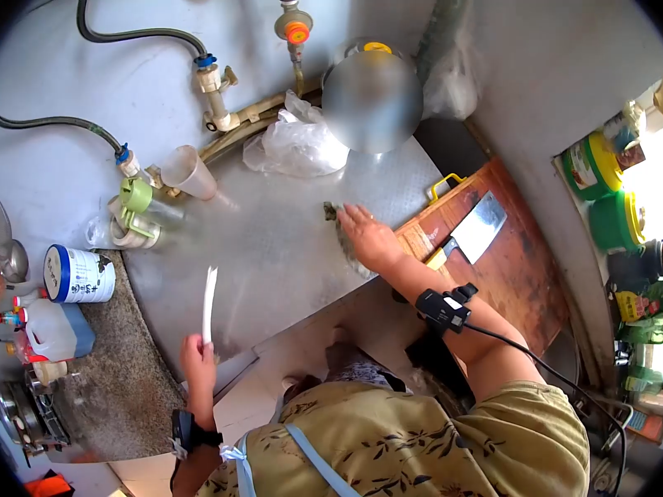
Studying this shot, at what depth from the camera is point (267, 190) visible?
54.6cm

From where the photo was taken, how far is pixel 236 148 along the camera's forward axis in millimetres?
554

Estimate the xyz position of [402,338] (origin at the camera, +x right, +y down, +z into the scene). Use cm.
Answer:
(35.2, 44.5, 117.8)

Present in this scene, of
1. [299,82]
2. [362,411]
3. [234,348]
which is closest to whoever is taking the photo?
[362,411]

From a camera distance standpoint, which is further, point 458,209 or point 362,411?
point 458,209

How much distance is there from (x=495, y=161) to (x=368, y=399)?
1.995 ft

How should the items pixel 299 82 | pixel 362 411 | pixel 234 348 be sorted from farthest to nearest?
pixel 234 348 > pixel 299 82 > pixel 362 411

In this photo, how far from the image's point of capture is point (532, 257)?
0.513 metres

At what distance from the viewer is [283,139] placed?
0.445 meters

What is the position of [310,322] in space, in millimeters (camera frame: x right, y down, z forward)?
(-97, 343, 1149)

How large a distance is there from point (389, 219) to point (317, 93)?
33.7cm

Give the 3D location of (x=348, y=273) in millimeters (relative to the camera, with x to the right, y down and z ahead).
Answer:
(34, 51, 509)

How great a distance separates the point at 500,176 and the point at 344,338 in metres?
1.012

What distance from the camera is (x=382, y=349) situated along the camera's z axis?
1168mm

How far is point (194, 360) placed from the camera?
0.376 meters

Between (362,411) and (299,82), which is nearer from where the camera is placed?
(362,411)

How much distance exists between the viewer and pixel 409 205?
0.534 meters

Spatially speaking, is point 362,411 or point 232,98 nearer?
point 362,411

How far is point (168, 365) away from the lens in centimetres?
48.2

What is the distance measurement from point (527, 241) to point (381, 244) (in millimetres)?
441

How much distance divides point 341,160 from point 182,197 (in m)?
0.386

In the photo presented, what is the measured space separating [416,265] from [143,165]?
1.959 ft

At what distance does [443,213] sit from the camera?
50.1 cm
